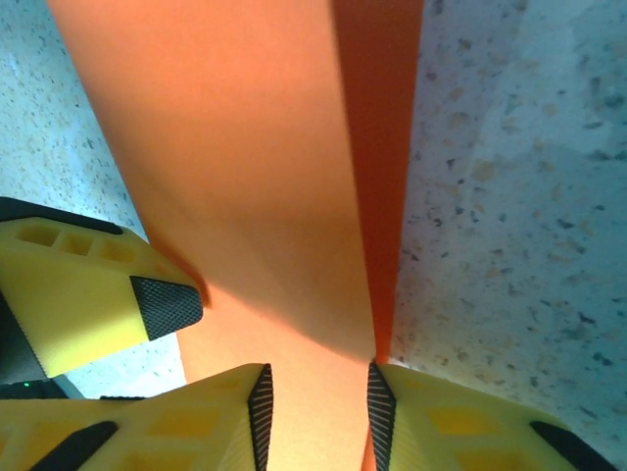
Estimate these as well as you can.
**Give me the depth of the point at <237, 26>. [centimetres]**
8.1

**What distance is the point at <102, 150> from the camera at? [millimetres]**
162

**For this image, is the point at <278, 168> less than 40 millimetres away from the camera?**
no

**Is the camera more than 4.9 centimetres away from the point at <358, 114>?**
yes

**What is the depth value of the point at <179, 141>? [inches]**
4.3

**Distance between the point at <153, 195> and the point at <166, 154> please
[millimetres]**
20

